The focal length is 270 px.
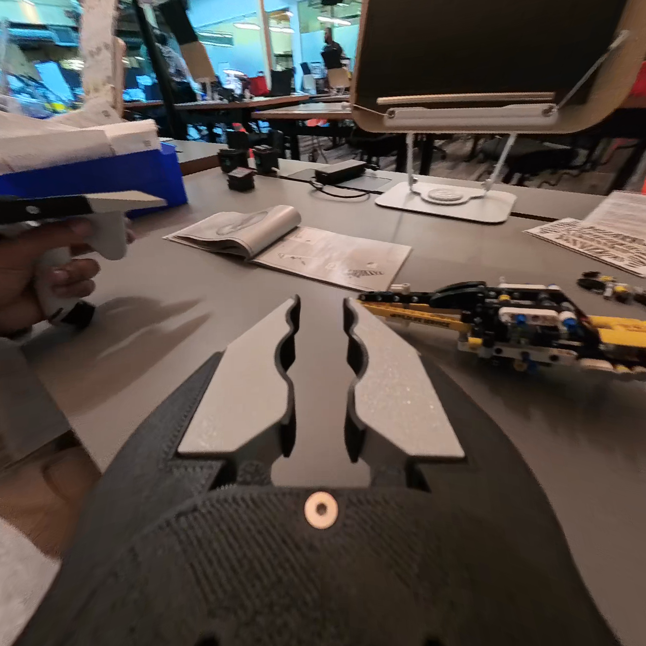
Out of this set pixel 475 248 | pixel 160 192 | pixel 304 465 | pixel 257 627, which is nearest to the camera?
pixel 257 627

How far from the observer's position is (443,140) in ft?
14.62

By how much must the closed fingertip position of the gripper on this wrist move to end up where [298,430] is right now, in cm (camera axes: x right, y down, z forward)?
(-1.7, 8.9, 3.7)

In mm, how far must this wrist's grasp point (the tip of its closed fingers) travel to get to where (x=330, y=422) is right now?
94

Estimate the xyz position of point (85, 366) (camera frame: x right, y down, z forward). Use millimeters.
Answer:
(-213, 39, 243)

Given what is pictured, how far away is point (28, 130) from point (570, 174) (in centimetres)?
415.5

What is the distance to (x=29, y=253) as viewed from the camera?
0.23m

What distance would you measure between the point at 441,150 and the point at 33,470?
474.2 cm

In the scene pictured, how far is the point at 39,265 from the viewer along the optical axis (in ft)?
0.81

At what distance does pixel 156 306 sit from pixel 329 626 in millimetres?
334

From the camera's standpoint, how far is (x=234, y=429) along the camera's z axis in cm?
6.8

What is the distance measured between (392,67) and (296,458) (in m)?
0.51

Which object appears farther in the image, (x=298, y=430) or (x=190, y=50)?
(x=190, y=50)

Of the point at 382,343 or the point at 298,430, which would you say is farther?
the point at 298,430

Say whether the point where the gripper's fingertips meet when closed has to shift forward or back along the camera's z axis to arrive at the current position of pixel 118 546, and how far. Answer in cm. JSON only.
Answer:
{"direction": "back", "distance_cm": 10.4}

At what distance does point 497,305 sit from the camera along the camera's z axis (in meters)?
0.19

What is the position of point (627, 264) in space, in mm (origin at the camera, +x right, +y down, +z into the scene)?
(359, -69, 320)

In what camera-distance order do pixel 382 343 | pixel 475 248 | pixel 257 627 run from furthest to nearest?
pixel 475 248 → pixel 382 343 → pixel 257 627

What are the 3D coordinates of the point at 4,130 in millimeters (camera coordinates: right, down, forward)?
(-479, -289, 408)

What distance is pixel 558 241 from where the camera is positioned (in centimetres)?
37.0

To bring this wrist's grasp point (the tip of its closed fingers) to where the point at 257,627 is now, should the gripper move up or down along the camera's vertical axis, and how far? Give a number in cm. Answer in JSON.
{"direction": "down", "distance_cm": 5.7}

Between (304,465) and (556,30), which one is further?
(556,30)

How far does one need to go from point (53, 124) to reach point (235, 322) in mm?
498

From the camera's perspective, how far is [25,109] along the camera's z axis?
1297mm

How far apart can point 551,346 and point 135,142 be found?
0.64m

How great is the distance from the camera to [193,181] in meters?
0.71

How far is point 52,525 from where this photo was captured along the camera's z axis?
0.505ft
